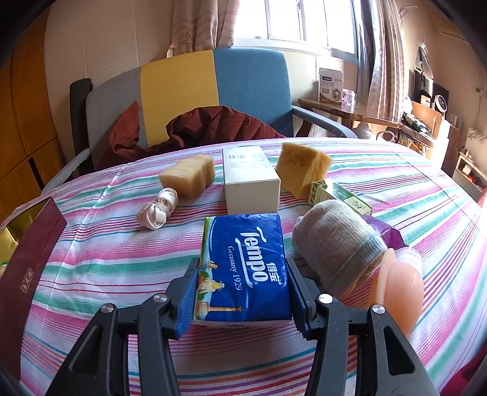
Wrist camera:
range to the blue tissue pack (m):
0.10
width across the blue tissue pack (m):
0.05
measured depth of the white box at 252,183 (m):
0.16
